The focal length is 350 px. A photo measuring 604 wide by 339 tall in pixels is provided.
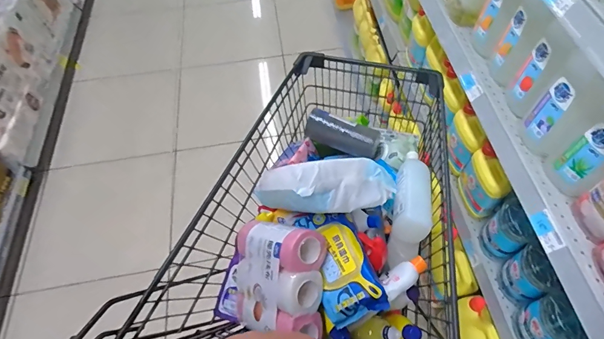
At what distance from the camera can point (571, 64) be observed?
0.591 metres

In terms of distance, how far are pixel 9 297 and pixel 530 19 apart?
6.661 feet

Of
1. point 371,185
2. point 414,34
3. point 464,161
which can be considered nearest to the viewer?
point 371,185

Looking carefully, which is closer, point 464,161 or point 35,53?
point 464,161

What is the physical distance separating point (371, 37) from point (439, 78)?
2.754ft

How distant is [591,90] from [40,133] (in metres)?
2.402

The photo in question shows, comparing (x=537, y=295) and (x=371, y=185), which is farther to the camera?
(x=537, y=295)

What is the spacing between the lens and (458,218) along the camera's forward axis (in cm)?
101.3

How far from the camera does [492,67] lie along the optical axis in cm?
81.4

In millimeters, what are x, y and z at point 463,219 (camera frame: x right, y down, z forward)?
(487, 151, 1005)

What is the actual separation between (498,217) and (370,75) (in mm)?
506

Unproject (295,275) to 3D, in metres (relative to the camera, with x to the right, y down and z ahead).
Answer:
(-0.009, 0.178, 0.586)

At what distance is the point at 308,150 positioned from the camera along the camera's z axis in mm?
955

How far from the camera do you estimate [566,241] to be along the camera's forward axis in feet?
1.987

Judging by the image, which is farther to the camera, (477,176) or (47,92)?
(47,92)

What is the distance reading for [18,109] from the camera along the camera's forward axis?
6.199 feet

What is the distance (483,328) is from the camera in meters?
0.896

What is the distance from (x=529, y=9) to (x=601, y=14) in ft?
0.711

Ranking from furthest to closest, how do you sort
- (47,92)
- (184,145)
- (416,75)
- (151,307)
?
1. (47,92)
2. (184,145)
3. (416,75)
4. (151,307)

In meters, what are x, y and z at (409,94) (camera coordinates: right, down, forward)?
(0.302, -0.208, 0.957)

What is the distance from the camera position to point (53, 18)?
2347 mm

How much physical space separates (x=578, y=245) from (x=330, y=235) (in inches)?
18.11

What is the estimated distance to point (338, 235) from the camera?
64.6 centimetres
